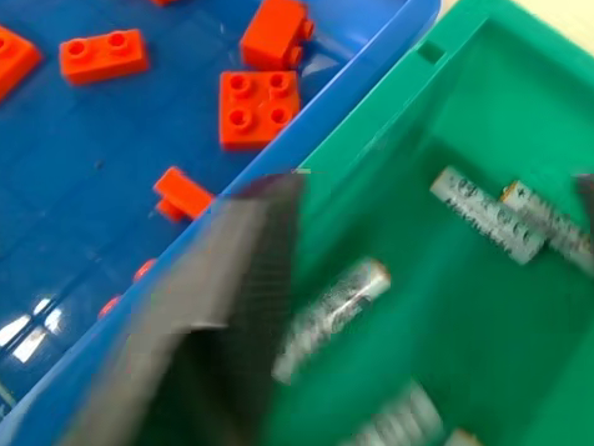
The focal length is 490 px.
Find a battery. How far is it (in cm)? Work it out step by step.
Location: (366, 281)
Opposite edges: (312, 304), (338, 331)
Size in pixels = √((338 - 312)² + (331 - 304)²) = 37 px
True size ≈ 1.4 cm
Depth = focal length · true size / size in pixels = 490 · 1.4 / 37 = 18.5 cm
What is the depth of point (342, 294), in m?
0.186
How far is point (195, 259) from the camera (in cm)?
6.8
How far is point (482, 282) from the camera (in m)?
0.199
